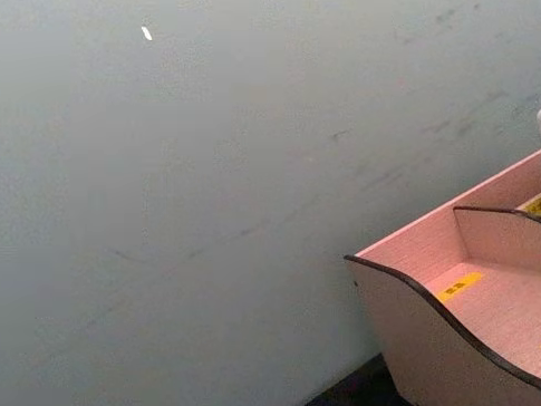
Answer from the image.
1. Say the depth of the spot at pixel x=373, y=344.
around 0.520 metres
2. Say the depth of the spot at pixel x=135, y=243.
around 0.420 metres
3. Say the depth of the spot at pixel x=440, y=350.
around 0.332 metres
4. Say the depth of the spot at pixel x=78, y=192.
around 0.400 metres
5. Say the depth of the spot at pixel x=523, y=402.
around 0.270 metres
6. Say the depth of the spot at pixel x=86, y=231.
around 0.405 metres
